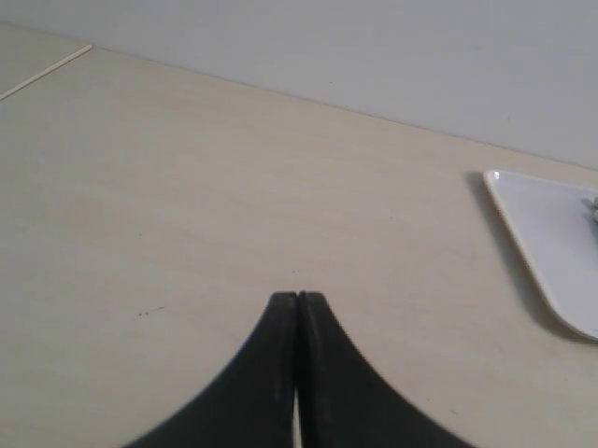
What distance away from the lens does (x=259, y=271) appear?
0.37m

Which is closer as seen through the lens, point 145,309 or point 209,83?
point 145,309

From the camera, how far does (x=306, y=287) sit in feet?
1.20

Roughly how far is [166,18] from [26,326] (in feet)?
1.56

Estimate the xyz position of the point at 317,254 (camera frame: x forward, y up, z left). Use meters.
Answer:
(0.399, -0.044, -0.018)

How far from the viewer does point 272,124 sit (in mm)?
584

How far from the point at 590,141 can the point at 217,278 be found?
572mm

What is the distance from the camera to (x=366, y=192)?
0.50 m

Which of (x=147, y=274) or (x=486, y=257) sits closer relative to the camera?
(x=147, y=274)

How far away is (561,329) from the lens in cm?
38.5

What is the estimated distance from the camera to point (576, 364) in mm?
356

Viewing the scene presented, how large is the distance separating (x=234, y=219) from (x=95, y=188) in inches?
4.98

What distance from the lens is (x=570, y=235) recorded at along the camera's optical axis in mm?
506

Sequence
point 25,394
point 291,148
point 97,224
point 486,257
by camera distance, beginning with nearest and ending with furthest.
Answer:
point 25,394 < point 97,224 < point 486,257 < point 291,148

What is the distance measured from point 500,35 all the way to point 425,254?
331 millimetres

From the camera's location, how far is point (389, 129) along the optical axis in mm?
643

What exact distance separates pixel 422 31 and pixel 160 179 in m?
0.38

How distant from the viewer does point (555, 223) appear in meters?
0.52

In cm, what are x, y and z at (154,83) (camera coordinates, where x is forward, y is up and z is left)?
(61.1, 15.8, 18.8)

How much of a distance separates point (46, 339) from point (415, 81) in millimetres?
532

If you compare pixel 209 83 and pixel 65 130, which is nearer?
pixel 65 130

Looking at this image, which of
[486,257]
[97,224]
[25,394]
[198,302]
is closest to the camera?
[25,394]

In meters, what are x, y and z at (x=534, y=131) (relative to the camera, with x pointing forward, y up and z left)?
(0.650, 0.101, -0.333)
